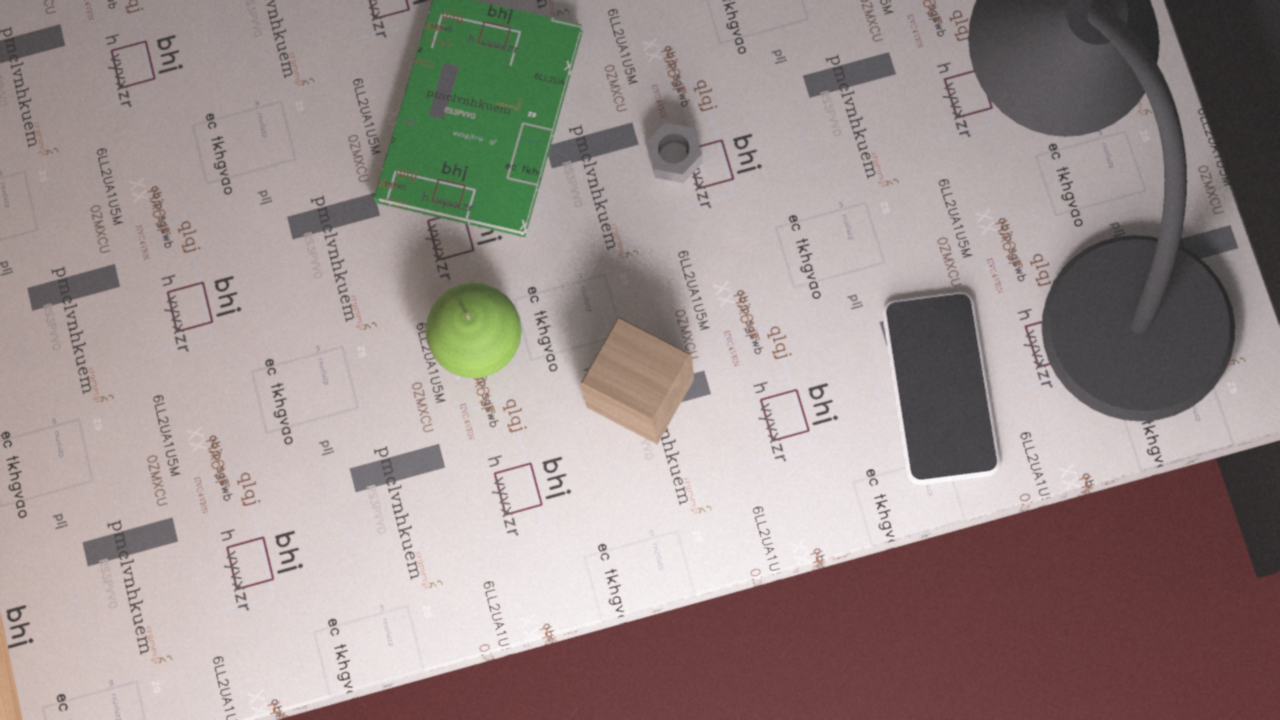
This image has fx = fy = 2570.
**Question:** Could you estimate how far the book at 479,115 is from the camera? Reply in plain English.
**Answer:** The depth of the book at 479,115 is 198 centimeters.

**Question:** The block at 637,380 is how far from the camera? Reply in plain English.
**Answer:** Judging by eye, the block at 637,380 is 186 centimeters from the camera.

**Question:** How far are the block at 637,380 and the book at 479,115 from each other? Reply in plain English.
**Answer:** distance from the block at 637,380 to the book at 479,115 is roughly 27 centimeters

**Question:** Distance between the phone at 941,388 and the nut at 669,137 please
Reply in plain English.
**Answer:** The distance of the phone at 941,388 from the nut at 669,137 is about 28 centimeters.

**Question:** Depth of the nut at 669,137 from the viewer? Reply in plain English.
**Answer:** The nut at 669,137 is at a depth of 197 centimeters.

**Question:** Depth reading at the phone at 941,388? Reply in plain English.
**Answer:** Measured from the camera, the phone at 941,388 is 191 centimeters away.

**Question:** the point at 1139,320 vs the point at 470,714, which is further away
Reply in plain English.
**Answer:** As for the point at 1139,320 and the point at 470,714, the farther away is the point at 470,714.

